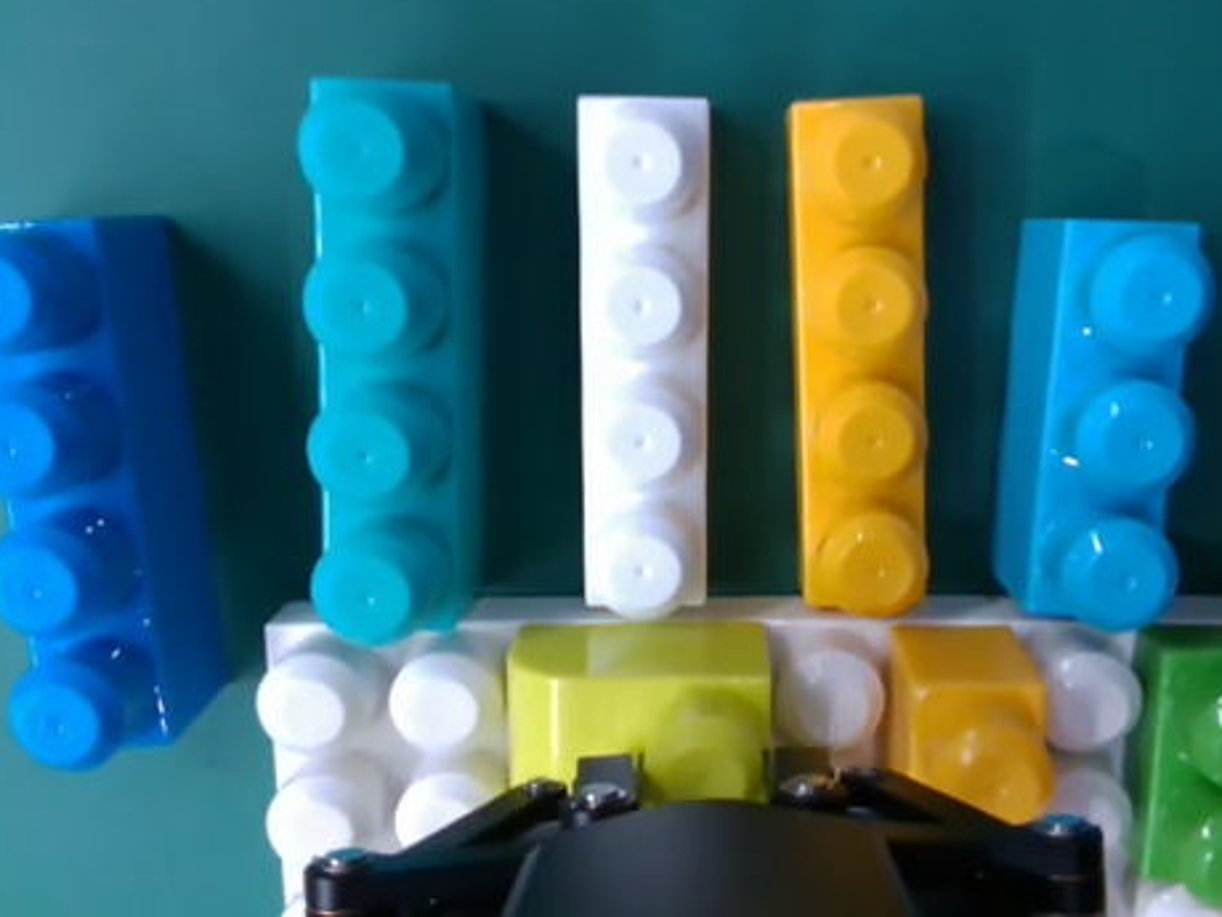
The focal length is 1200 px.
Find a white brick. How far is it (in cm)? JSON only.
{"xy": [644, 354], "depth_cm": 28.4}
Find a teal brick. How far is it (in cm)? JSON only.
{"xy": [389, 360], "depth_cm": 26.5}
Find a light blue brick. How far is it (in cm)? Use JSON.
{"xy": [1101, 426], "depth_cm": 26.6}
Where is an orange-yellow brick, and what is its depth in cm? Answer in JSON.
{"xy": [862, 354], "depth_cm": 28.4}
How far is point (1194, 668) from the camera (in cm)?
29.1
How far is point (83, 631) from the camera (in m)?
0.277
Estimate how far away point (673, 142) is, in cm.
26.9
